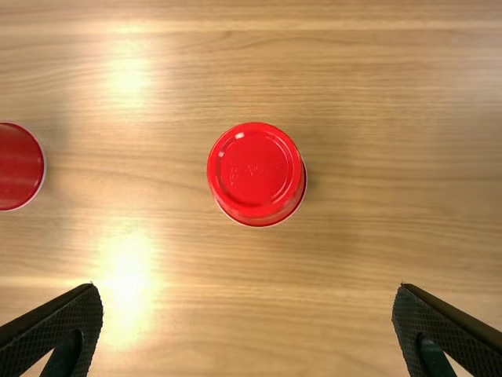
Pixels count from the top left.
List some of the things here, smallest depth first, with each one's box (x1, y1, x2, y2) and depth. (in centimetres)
red plastic cup: [207, 123, 307, 227]; 19.8 cm
red plastic cup: [0, 123, 46, 211]; 30.2 cm

